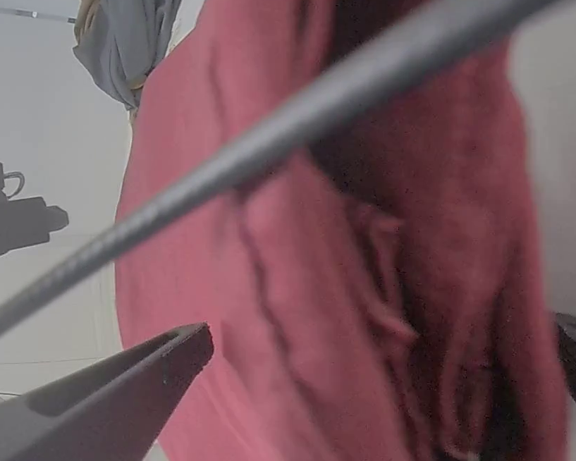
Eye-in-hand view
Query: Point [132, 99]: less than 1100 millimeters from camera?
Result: Yes.
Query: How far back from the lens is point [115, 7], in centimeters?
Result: 45.7 centimeters.
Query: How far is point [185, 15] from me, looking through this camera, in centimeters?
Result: 41.6 centimeters.
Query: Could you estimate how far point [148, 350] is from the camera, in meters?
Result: 0.085 meters.
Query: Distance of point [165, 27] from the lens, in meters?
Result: 0.481 meters.
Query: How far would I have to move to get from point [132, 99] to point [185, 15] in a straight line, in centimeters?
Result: 22.5 centimeters.
